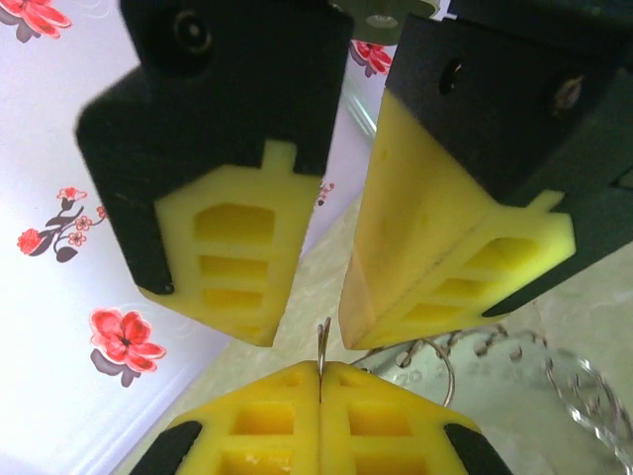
[request] I'm trying to figure out if the point at [36, 268] or the point at [357, 272] is closer to the camera. Which?
[reply] That would be the point at [357, 272].
[request] The point at [176, 320] is how far from the camera?
[reply] The camera is 60 cm from the point at [176, 320].
[request] Which one is less deep in the scene, the point at [555, 416] or the point at [45, 331]?
[reply] That's the point at [555, 416].
[request] What's the z-distance of the point at [88, 275] from the camera?
[reply] The camera is 54 cm from the point at [88, 275].
[request] What depth does the camera see the point at [609, 351] at?
[reply] Estimated at 24 cm.
